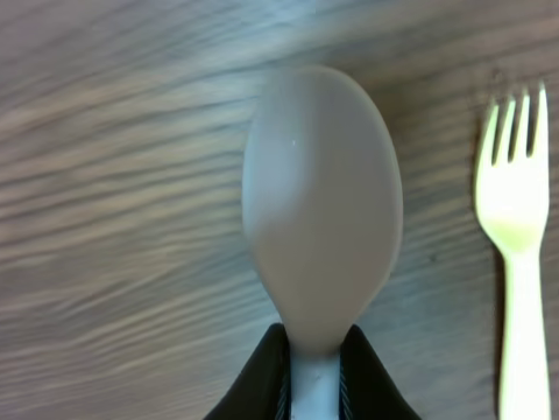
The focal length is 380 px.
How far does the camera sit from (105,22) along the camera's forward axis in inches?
4.93

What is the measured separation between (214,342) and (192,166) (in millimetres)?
78

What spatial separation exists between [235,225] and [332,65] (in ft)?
0.221

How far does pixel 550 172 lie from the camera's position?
127 mm

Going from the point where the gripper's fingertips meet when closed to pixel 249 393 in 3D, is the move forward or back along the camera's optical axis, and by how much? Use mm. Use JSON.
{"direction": "back", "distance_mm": 33}

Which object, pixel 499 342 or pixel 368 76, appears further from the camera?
pixel 499 342

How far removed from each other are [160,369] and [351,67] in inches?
5.94

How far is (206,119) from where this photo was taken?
0.437 ft

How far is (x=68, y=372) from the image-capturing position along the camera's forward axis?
0.180 metres

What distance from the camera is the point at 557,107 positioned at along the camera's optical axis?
0.120 metres

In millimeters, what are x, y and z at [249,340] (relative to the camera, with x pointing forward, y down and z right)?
(165, 56, -12)

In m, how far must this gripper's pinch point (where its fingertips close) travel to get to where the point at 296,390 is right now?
0.010

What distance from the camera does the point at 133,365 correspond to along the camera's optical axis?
176 mm

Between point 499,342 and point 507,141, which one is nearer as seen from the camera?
point 507,141

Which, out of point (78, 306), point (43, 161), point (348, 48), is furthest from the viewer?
point (78, 306)

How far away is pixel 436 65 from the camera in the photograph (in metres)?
0.119

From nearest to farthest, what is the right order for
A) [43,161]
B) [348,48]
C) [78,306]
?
1. [348,48]
2. [43,161]
3. [78,306]

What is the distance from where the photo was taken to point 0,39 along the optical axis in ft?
0.428

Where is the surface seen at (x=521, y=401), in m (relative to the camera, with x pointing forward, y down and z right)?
(0.155, 0.084, 0.105)

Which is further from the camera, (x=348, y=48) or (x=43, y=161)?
(x=43, y=161)

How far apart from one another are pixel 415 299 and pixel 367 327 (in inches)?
0.93

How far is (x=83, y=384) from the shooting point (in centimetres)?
18.2

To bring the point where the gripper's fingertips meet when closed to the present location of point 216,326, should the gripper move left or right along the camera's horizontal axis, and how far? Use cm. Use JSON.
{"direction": "left", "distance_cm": 3.5}

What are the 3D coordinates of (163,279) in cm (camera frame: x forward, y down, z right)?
(15.8, 2.8, -4.7)

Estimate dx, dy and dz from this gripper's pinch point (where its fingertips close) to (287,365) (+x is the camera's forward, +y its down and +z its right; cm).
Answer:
(-1.7, -0.3, -0.7)

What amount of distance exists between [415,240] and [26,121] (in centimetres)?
14.7

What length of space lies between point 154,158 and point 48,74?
0.043m
